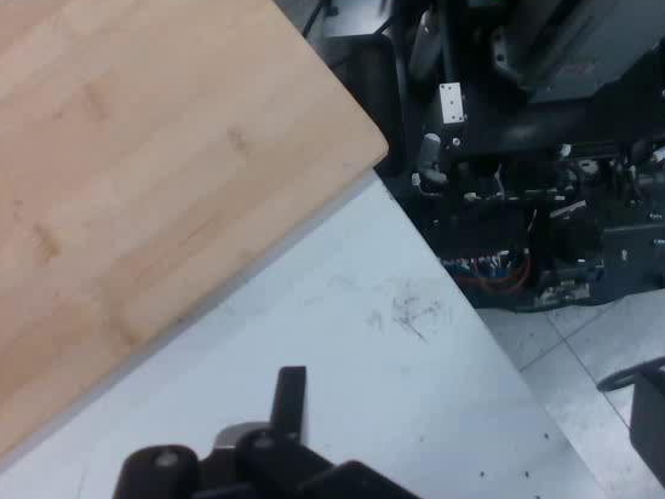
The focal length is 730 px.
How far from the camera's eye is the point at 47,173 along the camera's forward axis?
0.433 meters

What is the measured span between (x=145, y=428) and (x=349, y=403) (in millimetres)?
116

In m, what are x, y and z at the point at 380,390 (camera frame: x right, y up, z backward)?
(0.028, -0.082, -0.425)

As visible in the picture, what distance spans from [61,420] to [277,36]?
258 millimetres

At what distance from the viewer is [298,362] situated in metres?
0.426

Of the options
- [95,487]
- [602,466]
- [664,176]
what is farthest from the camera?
[602,466]

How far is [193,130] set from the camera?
1.440 ft

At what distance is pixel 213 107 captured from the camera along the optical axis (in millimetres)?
441

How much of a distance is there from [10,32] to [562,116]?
0.588m

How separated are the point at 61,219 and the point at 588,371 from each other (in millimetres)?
1025

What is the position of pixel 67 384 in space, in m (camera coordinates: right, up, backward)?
(-0.148, -0.076, -0.414)

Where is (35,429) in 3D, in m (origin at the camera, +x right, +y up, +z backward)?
(-0.164, -0.100, -0.411)

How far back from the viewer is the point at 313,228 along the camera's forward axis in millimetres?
442

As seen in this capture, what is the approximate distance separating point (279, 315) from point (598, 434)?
0.957m

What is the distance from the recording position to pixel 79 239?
16.82 inches

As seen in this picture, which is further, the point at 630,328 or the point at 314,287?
the point at 630,328

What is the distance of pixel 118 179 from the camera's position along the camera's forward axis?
0.433 meters

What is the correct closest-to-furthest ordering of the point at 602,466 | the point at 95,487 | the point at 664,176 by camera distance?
the point at 95,487 → the point at 664,176 → the point at 602,466

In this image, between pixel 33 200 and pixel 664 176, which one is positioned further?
pixel 664 176

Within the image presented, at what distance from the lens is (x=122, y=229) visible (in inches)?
16.87

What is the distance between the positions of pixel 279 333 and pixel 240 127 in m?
0.125

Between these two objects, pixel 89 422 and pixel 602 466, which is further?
pixel 602 466

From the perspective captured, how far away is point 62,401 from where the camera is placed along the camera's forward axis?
41.2 cm
